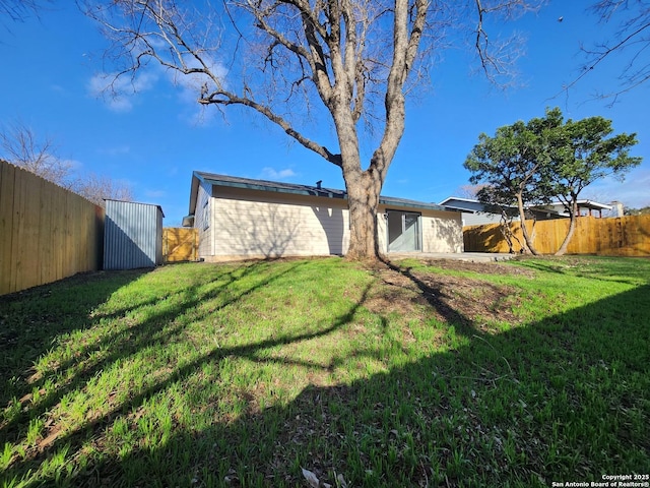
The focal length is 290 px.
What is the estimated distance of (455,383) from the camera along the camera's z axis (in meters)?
2.38

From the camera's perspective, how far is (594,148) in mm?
11844

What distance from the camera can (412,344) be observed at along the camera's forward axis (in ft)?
10.1

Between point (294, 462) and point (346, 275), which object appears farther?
point (346, 275)

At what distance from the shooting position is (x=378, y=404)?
6.89 feet

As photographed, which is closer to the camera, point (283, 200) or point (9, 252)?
point (9, 252)

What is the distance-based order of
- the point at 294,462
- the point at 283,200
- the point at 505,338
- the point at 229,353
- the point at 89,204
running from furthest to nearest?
the point at 283,200 → the point at 89,204 → the point at 505,338 → the point at 229,353 → the point at 294,462

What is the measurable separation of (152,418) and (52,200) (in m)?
5.51

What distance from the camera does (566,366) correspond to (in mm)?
2646

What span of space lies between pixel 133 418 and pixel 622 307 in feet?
19.7

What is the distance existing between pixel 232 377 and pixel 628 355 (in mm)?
3752

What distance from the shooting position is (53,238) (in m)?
5.35

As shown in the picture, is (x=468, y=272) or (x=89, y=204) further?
(x=89, y=204)

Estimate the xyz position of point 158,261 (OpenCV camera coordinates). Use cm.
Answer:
(-588, 63, 1021)

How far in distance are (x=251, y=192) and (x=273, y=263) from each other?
334cm

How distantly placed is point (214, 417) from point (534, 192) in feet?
50.5

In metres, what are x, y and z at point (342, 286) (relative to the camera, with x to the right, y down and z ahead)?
(0.30, 0.71, 4.84)

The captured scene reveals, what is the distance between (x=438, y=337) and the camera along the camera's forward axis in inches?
128

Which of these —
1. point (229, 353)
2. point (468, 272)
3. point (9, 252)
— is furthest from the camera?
point (468, 272)

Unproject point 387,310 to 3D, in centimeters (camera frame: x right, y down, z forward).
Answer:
(85, 90, 392)

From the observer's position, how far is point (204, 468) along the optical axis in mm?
1489

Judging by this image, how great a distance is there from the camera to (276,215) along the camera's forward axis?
10.5 metres

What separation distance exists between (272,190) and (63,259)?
18.7 feet
